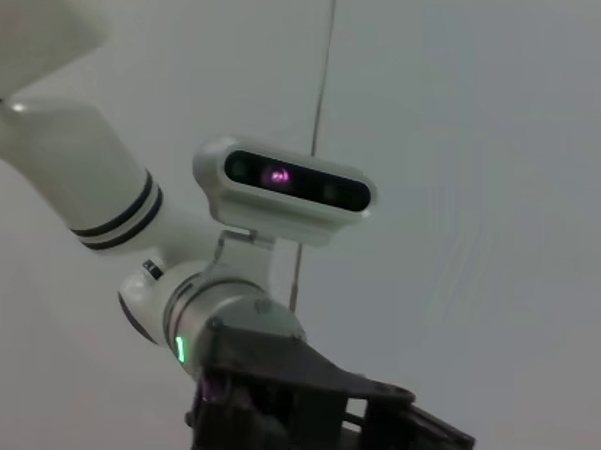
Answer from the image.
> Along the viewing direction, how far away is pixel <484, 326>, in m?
Roughly 0.783 metres from the viewpoint.
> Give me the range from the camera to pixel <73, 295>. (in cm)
About 77.5 centimetres from the camera.
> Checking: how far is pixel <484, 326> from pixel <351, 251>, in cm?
That's roughly 13.9 centimetres.
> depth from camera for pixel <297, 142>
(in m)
Around 0.762 metres.
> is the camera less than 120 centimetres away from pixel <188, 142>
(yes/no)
Yes.
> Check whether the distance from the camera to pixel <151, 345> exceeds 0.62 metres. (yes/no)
Yes.
